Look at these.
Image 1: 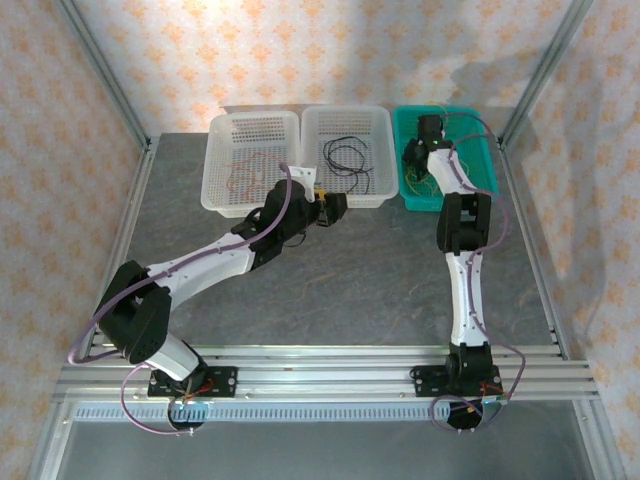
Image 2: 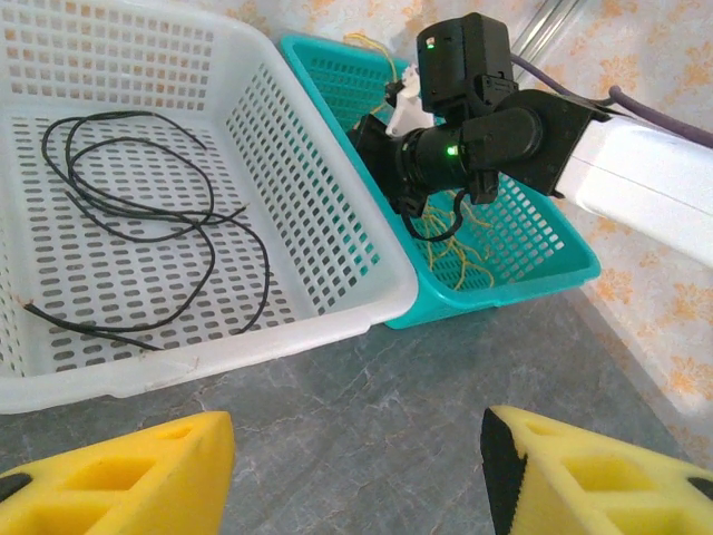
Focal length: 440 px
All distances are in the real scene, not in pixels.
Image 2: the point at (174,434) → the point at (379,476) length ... 277 mm
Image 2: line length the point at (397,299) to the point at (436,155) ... 133 mm
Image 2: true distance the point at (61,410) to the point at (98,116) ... 271 mm
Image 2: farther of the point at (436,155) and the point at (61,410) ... the point at (436,155)
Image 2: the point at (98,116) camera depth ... 399 mm
